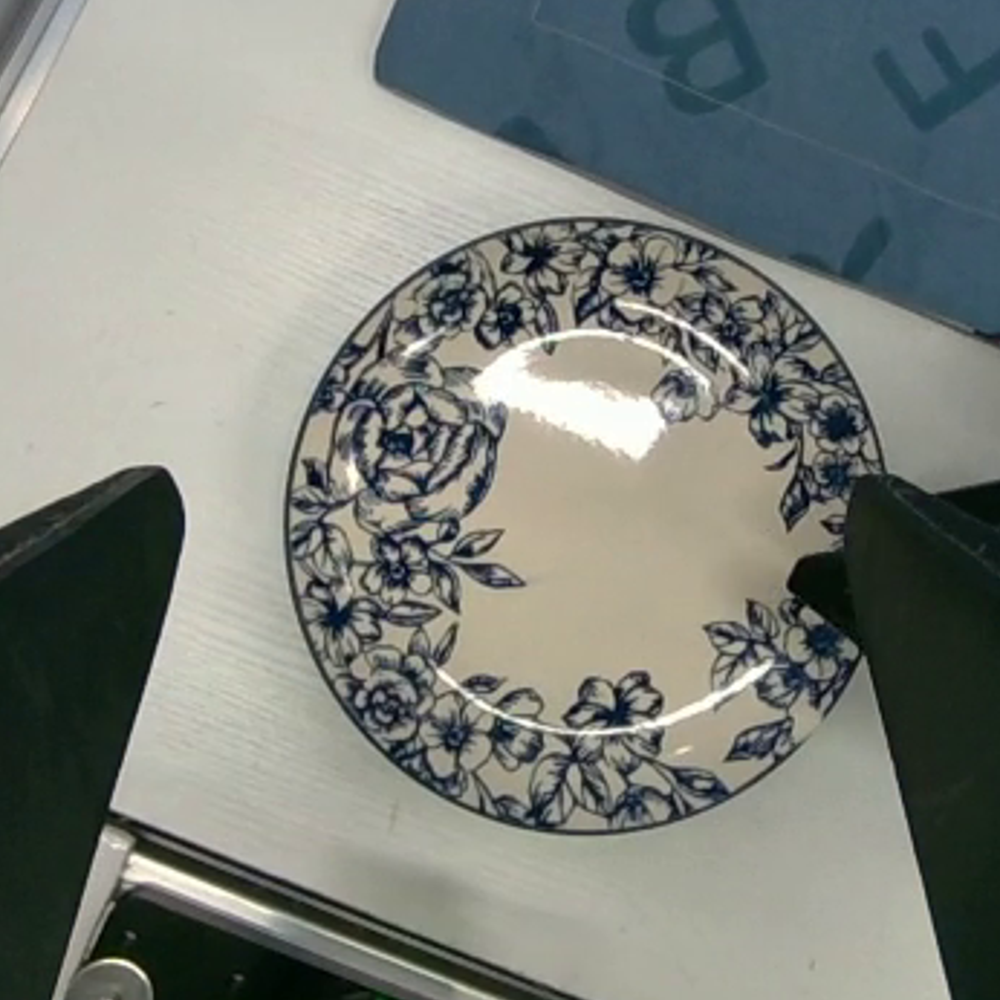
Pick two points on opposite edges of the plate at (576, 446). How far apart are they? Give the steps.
True size ≈ 21.8 cm
Edge pixels: (543, 827), (615, 221)
Apparent size = √((615 - 543)² + (827 - 221)²) = 610 px
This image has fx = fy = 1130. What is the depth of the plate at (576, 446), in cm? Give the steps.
Distance from the camera = focal length · true size / apparent size = 1130 · 21.8 / 610 = 40.4 cm
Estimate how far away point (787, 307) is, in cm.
42.0
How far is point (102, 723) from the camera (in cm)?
12.5
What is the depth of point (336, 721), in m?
0.405
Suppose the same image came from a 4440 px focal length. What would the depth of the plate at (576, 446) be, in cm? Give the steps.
Distance from the camera = focal length · true size / apparent size = 4440 · 21.8 / 610 = 158.7 cm
